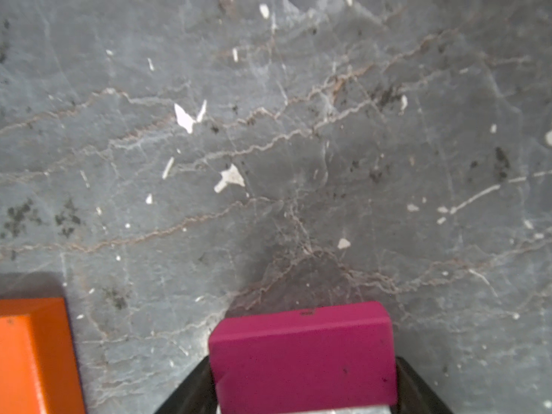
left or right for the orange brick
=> Left.
